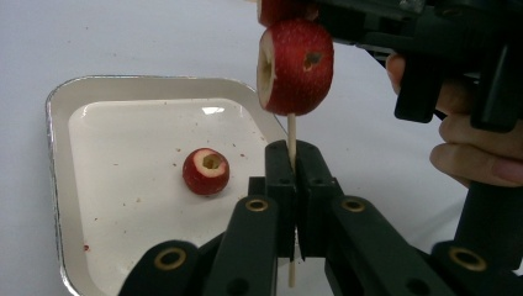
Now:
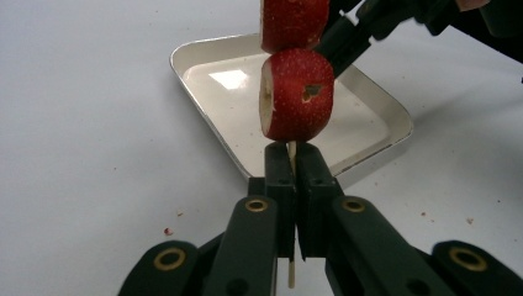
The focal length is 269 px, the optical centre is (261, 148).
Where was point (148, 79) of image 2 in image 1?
[24, 110]
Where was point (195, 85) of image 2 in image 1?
[83, 128]
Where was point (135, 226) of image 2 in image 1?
out of view
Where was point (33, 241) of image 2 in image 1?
out of view
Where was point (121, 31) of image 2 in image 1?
[23, 43]
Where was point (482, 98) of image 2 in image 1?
[425, 185]
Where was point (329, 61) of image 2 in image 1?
moved
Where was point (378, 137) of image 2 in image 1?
hidden
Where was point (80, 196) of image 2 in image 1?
out of view
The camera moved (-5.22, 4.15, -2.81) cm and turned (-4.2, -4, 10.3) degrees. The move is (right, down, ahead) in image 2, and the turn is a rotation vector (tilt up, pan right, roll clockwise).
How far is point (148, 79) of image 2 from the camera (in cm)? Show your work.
Same point in image 1: (24, 110)
Lens distortion: small
Corrected for the turn = (24, 110) rotated by (4.2, 4, -10.3) degrees = (49, 132)
Shift in x = 49 - 148 = -99 px
Pixels from centre = 49 - 261 = -212 px
Depth = (focal length × move right - pixels from centre × move ahead) / shift = (269 × (-5.22) - (-212) × (-2.81)) / (-99) = (-1404.18 - 595.72) / (-99) = -1999.9 / (-99) = 20.2 cm
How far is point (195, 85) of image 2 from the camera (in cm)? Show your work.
Same point in image 1: (83, 128)
Lens distortion: small
Corrected for the turn = (83, 128) rotated by (4.2, 4, -10.3) degrees = (106, 139)
Shift in x = 106 - 195 = -89 px
Pixels from centre = 106 - 261 = -155 px
Depth = (focal length × move right - pixels from centre × move ahead) / shift = (269 × (-5.22) - (-155) × (-2.81)) / (-89) = (-1404.18 - 435.55) / (-89) = -1839.73 / (-89) = 20.7 cm
